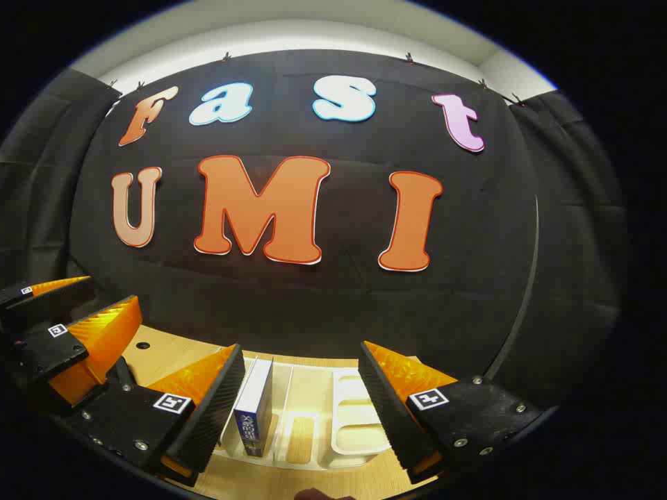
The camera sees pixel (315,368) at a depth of 37.3cm.
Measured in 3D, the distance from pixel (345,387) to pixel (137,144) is 100.8cm.
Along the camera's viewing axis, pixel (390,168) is 53.9cm out.
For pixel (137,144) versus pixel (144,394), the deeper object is pixel (137,144).
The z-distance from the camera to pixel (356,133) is 51.9cm.
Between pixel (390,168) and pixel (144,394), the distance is 62.5cm.
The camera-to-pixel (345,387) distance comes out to 33.0cm.
